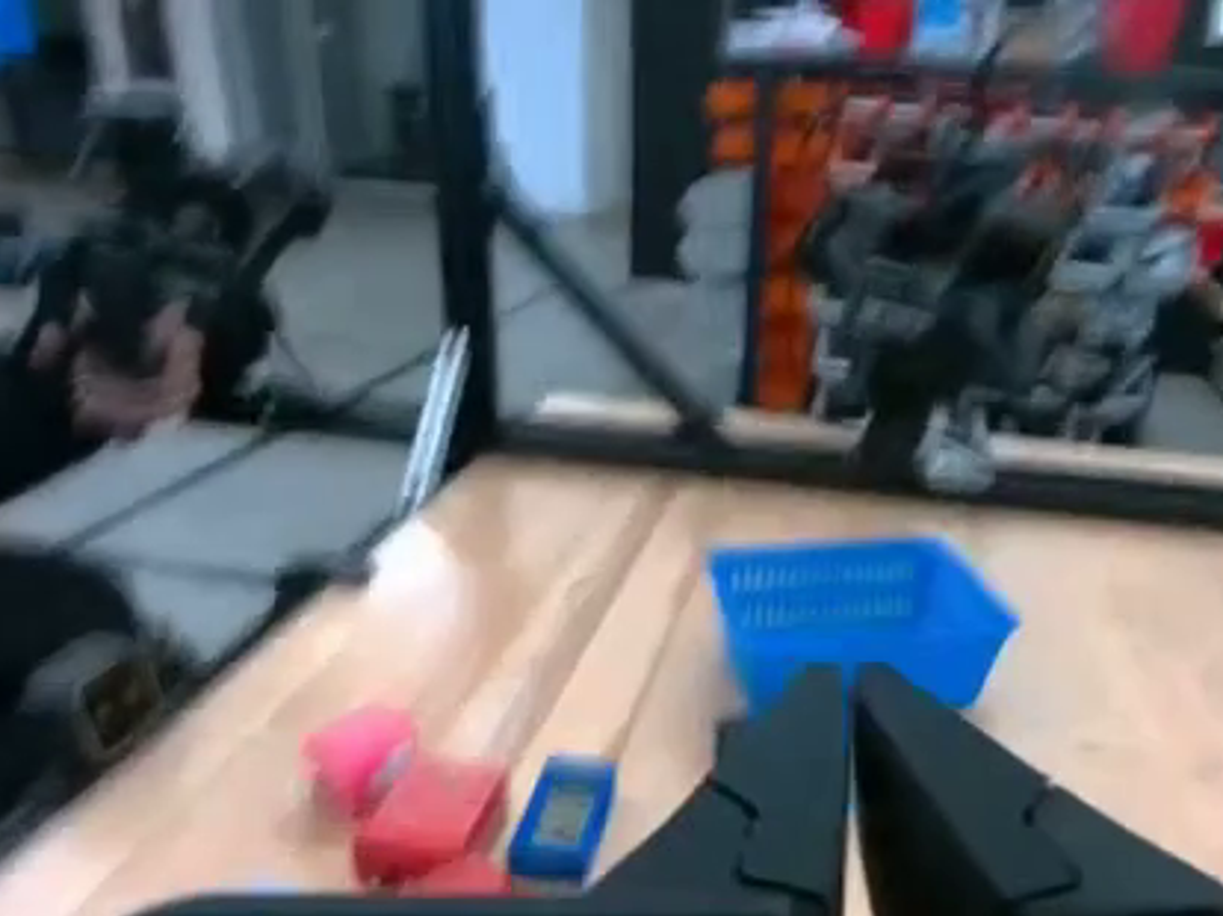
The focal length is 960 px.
1. I'm about to grab the red charger at (x=435, y=822). How wide is it?
(A) 23 centimeters
(B) 11 centimeters
(C) 6 centimeters
(D) 3 centimeters
C
2. Find the depth of the pink charger at (x=355, y=752).
(A) 15 centimeters
(B) 25 centimeters
(C) 43 centimeters
C
